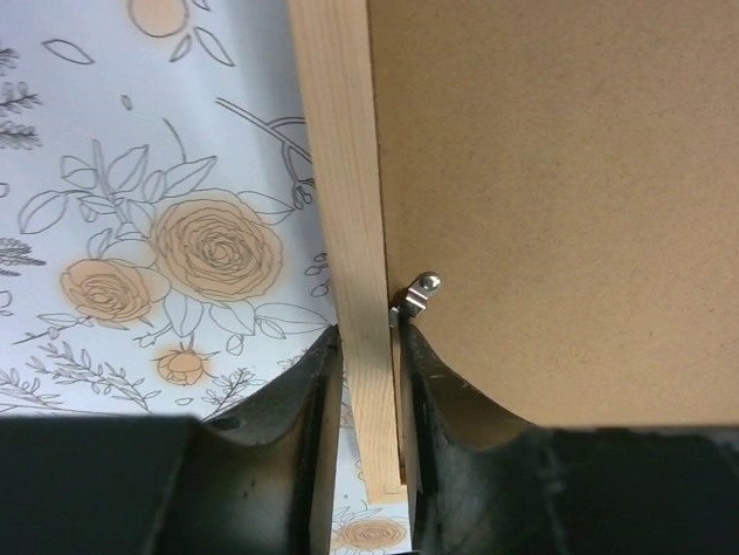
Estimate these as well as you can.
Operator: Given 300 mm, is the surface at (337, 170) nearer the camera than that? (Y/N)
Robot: Y
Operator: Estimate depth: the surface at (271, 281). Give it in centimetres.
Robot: 14.9
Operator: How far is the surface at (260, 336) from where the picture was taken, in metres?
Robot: 0.163
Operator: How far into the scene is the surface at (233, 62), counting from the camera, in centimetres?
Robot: 10.9
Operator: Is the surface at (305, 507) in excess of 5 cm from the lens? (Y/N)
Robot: Y
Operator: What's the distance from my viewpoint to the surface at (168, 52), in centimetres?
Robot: 10.7
